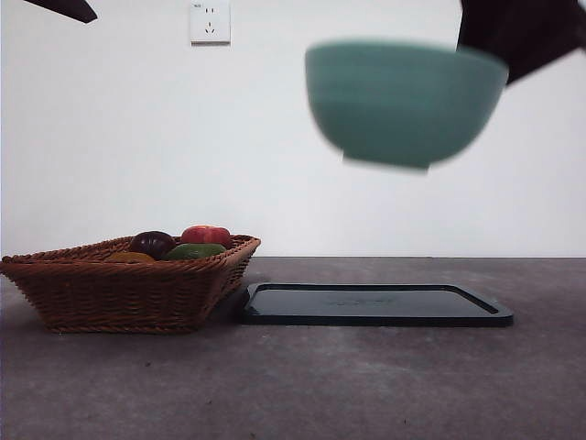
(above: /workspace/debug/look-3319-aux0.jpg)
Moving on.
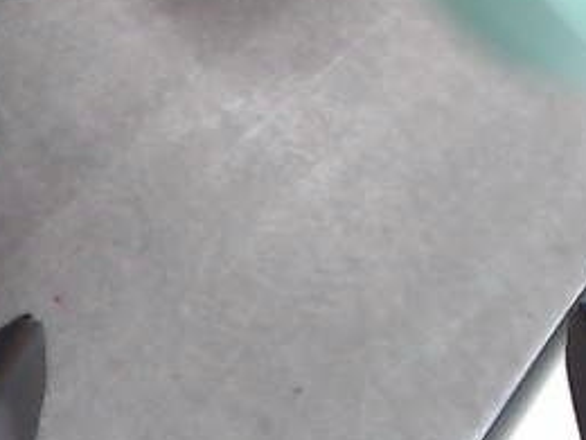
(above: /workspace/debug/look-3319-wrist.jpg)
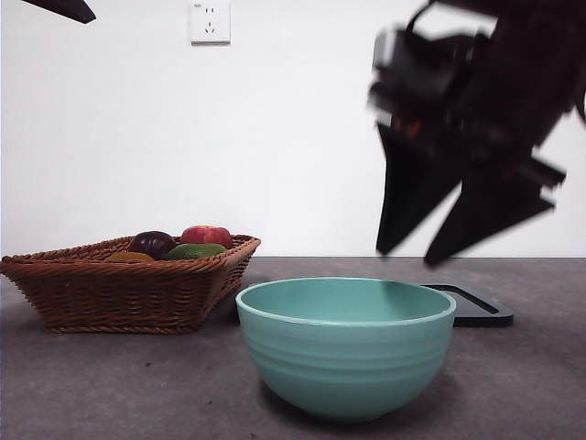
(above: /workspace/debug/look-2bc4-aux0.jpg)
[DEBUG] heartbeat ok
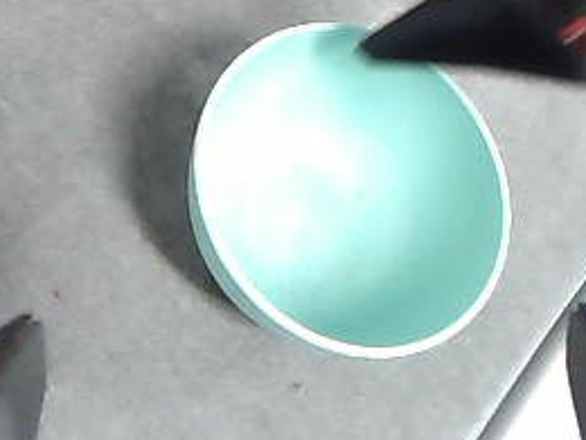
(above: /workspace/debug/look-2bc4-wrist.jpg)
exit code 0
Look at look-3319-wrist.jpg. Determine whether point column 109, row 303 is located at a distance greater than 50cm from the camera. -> no
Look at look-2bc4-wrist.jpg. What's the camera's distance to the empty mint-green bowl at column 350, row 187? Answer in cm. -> About 41.2cm.
